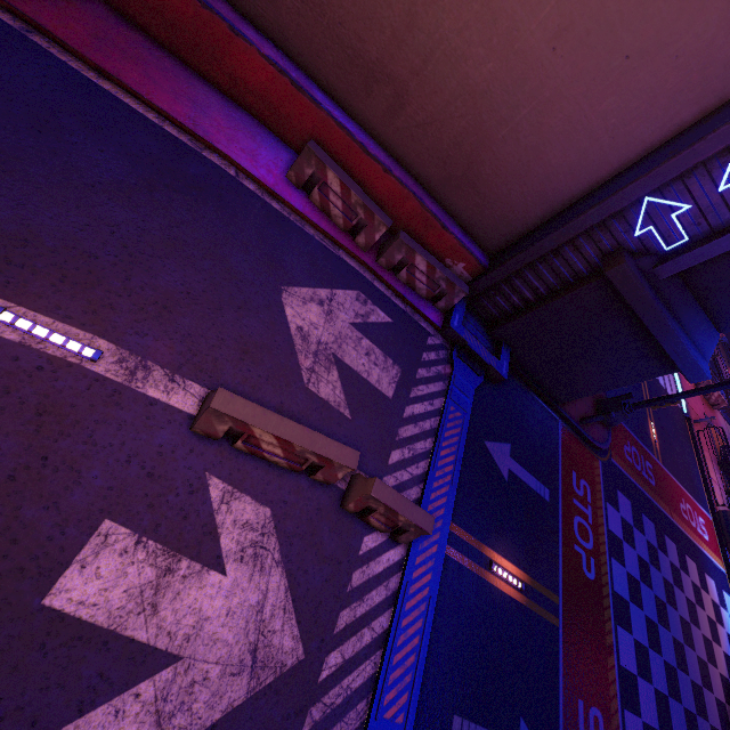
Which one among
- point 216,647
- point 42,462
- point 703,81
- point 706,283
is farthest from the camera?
point 706,283

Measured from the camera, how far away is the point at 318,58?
7688mm

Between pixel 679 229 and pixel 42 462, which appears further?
pixel 679 229

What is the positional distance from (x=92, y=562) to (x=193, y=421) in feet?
6.49

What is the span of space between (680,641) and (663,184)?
47.7 ft

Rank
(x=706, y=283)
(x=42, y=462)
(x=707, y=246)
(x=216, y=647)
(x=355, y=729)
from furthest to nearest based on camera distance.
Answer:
(x=706, y=283), (x=707, y=246), (x=355, y=729), (x=216, y=647), (x=42, y=462)

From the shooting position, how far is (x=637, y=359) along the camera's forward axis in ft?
33.2

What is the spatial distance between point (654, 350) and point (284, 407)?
9791mm

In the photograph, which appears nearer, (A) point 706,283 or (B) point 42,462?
(B) point 42,462

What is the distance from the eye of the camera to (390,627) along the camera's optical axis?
6.13m

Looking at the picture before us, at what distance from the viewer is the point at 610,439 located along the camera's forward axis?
14102mm

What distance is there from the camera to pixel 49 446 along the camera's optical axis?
14.4 feet

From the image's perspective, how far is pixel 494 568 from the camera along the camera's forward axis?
8078 millimetres

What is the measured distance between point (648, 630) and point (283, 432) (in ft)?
44.5

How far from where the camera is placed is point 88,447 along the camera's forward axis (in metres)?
4.59

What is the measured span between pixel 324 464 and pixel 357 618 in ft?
8.34

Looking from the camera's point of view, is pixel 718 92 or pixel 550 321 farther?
pixel 550 321

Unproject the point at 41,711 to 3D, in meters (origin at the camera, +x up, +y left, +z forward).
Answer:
(-3.46, 3.23, 3.65)

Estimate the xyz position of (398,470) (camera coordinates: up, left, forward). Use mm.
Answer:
(-2163, -690, 7484)

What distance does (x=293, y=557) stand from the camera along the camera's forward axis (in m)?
5.63

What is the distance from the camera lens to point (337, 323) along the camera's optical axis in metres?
7.88

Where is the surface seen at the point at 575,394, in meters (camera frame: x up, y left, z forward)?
(-0.94, -6.81, 11.80)

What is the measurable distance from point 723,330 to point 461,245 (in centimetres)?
688
